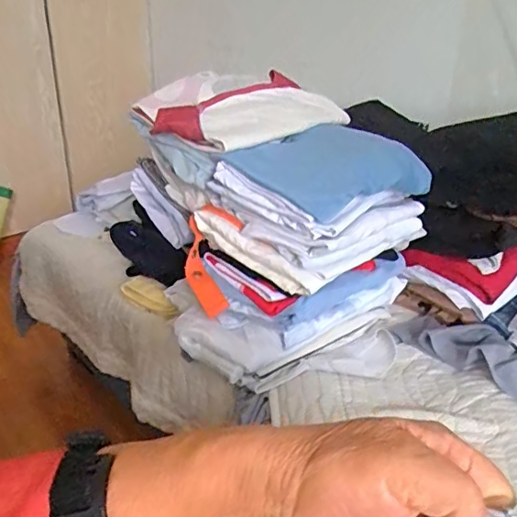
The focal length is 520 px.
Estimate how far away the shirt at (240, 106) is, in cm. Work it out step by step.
Edges: (132, 113), (341, 109)
Physical span ~ 31.2 cm
Span in pixels = sqrt((341 - 132)**2 + (113 - 109)**2) = 209 px
Depth = focal length * physical span / span in pixels = 520 * 31.2 / 209 = 77.6 cm
